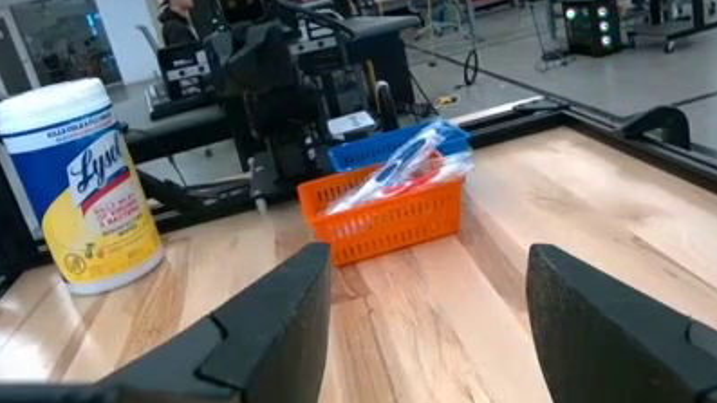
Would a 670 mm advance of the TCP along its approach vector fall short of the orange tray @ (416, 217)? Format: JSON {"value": false}
